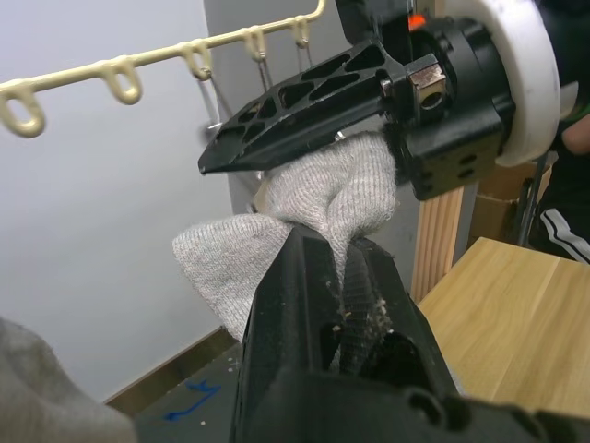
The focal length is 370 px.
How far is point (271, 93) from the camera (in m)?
0.13
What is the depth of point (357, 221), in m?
0.09
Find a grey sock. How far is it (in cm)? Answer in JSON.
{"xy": [304, 209], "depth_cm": 10.1}
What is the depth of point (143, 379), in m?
0.91
